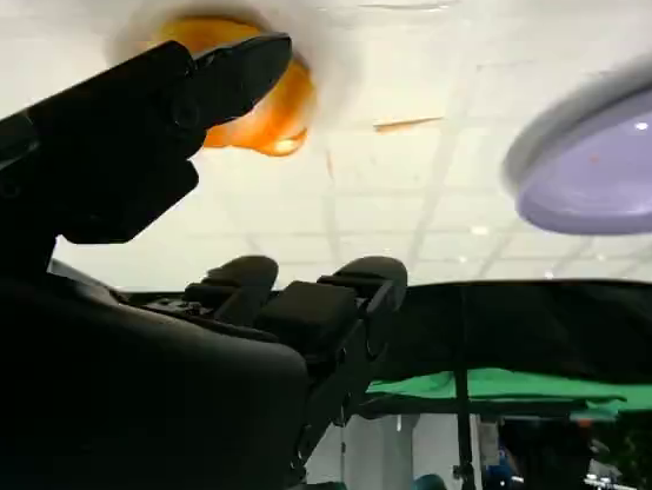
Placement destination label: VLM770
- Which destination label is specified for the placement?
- VLM770
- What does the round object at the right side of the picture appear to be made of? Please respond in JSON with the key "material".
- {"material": "plastic"}
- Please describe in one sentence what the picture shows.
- Black robotic gripper parts are seen close up near a glossy white surface that holds an orange object and a lilac plate, with a dark area and green material below.
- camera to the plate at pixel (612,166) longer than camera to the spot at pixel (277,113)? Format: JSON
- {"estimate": true}
